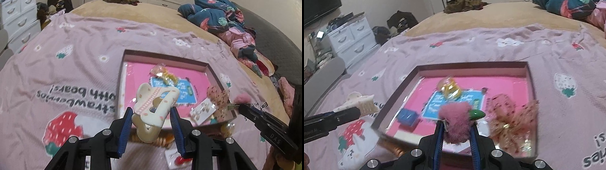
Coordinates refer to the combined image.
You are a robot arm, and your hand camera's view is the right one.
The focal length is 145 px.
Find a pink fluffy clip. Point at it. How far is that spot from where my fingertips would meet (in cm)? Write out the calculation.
Where the fingertips would meet: pixel (457, 129), depth ≈ 12.9 cm
Pink fluffy clip: pixel (456, 121), depth ≈ 11.6 cm
Ahead = object depth − fingertip depth = 11.6 − 12.9 = -1.3 cm
Right of the fingertips ≈ -0.1 cm
Down from the fingertips ≈ -1.1 cm
Total distance = √(ahead² + right² + down²) = √((-1.3)² + (-0.1)² + (-1.1)²) = 1.7 cm
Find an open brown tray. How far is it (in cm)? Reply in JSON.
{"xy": [532, 86], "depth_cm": 25.1}
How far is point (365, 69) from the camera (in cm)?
59.1
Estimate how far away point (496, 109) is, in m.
0.228
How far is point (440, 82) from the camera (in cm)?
35.6
